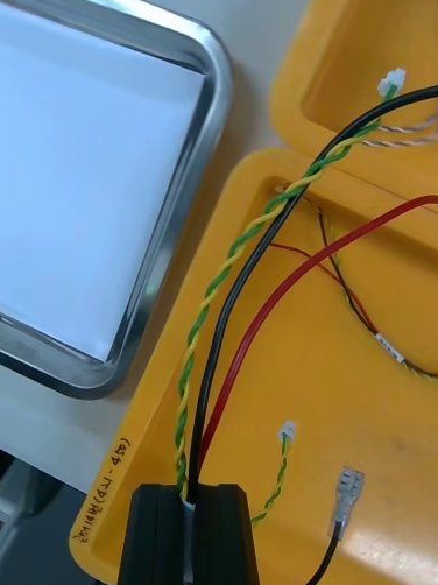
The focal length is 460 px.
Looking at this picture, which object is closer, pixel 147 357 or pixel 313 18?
pixel 313 18

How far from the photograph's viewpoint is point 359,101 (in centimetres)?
27.9

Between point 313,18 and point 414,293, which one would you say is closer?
point 313,18

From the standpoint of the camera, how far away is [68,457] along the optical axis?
1.231ft

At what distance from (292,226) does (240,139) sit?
2.58 inches

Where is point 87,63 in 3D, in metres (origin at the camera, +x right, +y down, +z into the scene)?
(-0.086, -0.151, 0.291)

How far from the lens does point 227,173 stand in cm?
29.9

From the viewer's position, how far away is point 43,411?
36.8 cm

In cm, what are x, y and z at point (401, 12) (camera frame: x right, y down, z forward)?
(10.5, -16.2, 26.3)

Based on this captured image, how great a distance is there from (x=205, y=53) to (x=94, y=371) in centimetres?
22.4

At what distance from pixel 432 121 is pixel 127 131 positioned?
189 mm

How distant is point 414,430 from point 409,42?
0.812 feet

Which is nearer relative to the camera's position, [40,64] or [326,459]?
[40,64]

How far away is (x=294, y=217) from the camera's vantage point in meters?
0.298

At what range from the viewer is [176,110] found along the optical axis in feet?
0.956

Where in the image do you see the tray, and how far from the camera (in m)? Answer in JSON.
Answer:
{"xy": [216, 78], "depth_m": 0.257}

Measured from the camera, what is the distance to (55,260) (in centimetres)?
32.8

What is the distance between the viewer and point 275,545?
0.363 metres
